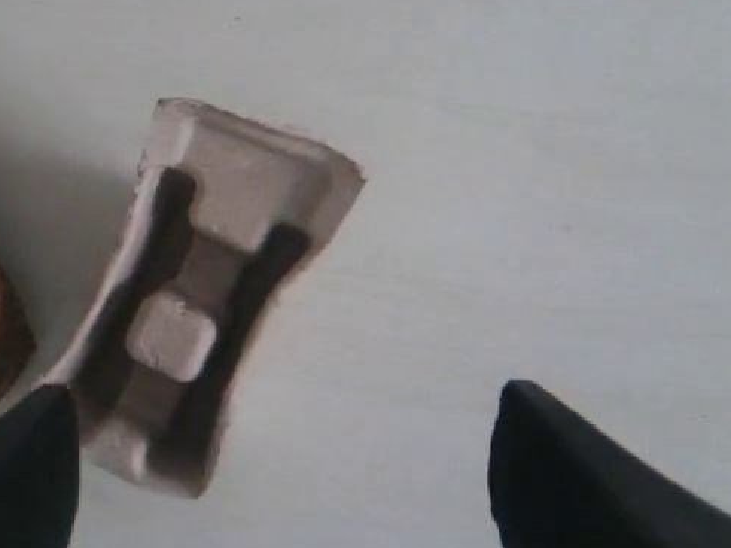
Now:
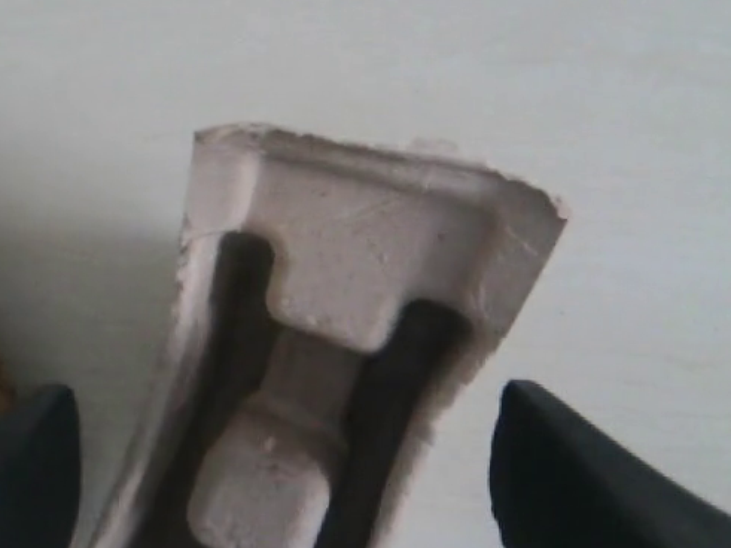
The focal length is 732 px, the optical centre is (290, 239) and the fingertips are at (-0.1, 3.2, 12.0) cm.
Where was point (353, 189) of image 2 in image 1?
[249, 149]
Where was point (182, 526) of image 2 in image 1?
[121, 351]
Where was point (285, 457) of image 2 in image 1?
[191, 309]
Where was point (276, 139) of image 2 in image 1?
[206, 111]
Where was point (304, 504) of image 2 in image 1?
[200, 336]
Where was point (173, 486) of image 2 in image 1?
[114, 331]
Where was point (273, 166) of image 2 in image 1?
[202, 127]
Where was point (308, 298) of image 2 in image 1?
[215, 214]
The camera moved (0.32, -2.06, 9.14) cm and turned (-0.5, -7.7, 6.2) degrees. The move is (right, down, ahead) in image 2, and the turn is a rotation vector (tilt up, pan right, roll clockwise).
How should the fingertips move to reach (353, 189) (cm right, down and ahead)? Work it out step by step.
Same point in image 1: (249, 149)
Lens distortion: small
Without the rotation = (249, 149) rotated by (0.5, 7.7, -6.2) degrees = (337, 142)
Parallax in y = 142 - 189 = -47 px
Pixels from centre = 142 - 239 = -97 px
Depth = (focal length × move down - pixels from centre × move ahead) / parallax = (732 × (-2.06) - (-97) × 9.14) / (-47) = (-1507.92 - (-886.58)) / (-47) = -621.34 / (-47) = 13.2 cm
Right of the camera = (x - centre x) × depth / focal length = (353 - 290) × 13.2 / 732 = 1.1 cm
Down from the camera = (y - centre y) × depth / focal length = (189 - 239) × 13.2 / 732 = -0.9 cm
From the fingertips = (right, down, depth) - fingertips = (1.1, -0.9, 13.2) - (-0.1, 3.2, 12.0) = (1.2, -4.1, 1.2) cm
Between the fingers? no
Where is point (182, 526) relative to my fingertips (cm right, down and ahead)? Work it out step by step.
Same point in image 1: (121, 351)
Lens distortion: small
Without the rotation = (121, 351) rotated by (0.5, 7.7, -6.2) degrees = (234, 354)
Parallax in y = 354 - 526 = -172 px
Pixels from centre = 354 - 239 = 115 px
Depth = (focal length × move down - pixels from centre × move ahead) / parallax = (732 × (-2.06) - 115 × 9.14) / (-172) = (-1507.92 - 1051.1) / (-172) = -2559.02 / (-172) = 14.9 cm
Right of the camera = (x - centre x) × depth / focal length = (182 - 290) × 14.9 / 732 = -2.2 cm
Down from the camera = (y - centre y) × depth / focal length = (526 - 239) × 14.9 / 732 = 5.8 cm
From the fingertips = (right, down, depth) - fingertips = (-2.2, 5.8, 14.9) - (-0.1, 3.2, 12.0) = (-2.1, 2.6, 2.9) cm
Between the fingers? no
